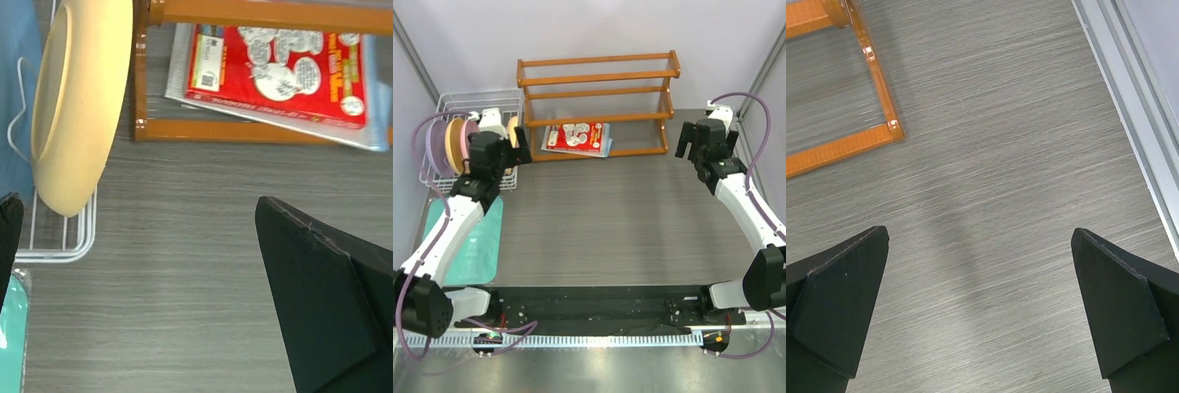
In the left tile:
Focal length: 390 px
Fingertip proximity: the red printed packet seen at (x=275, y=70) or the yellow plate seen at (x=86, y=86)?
The yellow plate.
